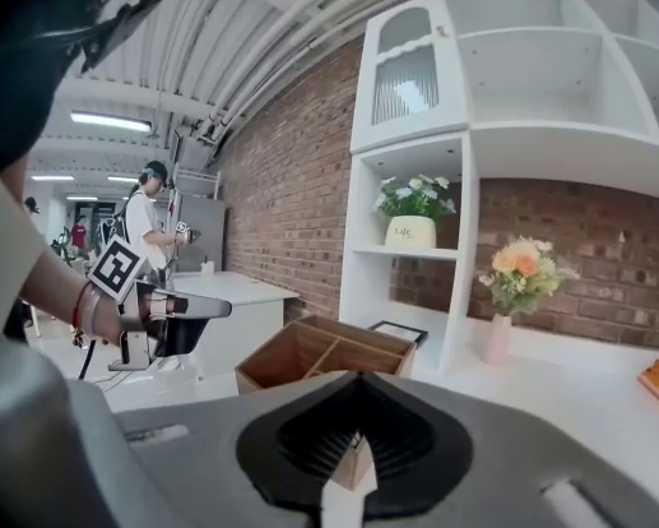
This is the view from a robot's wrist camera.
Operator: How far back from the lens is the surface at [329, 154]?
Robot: approx. 1.006 m
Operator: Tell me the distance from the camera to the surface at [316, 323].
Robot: approx. 0.344 m
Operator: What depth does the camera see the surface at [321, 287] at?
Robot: approx. 1.031 m
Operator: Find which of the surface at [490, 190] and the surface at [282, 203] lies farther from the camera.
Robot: the surface at [282, 203]
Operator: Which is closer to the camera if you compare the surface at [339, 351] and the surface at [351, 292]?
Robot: the surface at [339, 351]
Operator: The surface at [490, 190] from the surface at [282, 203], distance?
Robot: approx. 1.213 m
